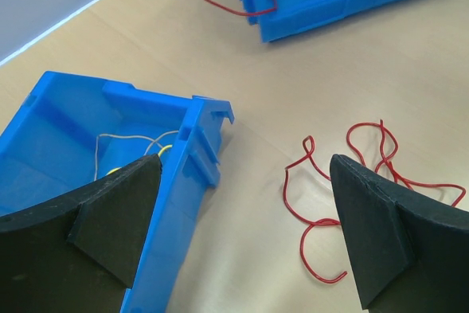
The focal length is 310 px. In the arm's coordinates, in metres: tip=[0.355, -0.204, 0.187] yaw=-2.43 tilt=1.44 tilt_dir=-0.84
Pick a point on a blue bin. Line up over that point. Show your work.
Blue bin: pixel (48, 141)
Spot straight below the gripper: (269, 236)
Offset right in the picture ≈ -0.191 m
Offset up in the picture ≈ 0.070 m
Picture right, in the arm's axes = (cos(yaw), sin(yaw)) = (cos(-2.43), sin(-2.43)) = (-0.757, -0.653)
Picture up, in the arm's axes = (-sin(yaw), cos(yaw)) = (0.653, -0.757)
Move = offset right × picture right + offset up × picture up = -0.191 × (-0.757, -0.653) + 0.070 × (0.653, -0.757) = (0.190, 0.072) m
Target = tip + move = (0.355, -0.204) + (0.190, 0.072) = (0.545, -0.132) m
Length of the move = √(0.190² + 0.072²) = 0.203 m
Lined up to begin with (within 0.02 m)? 0.203 ≥ 0.02, so no
